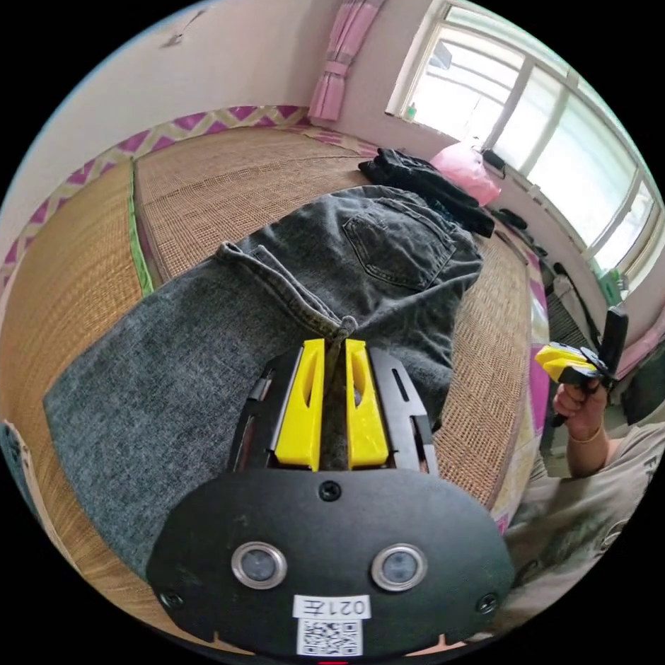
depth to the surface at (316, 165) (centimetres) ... 56.4
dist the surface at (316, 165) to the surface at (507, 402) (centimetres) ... 86.5
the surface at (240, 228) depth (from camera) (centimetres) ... 31.0
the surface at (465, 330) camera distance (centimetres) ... 32.0
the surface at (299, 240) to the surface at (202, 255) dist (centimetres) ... 15.9
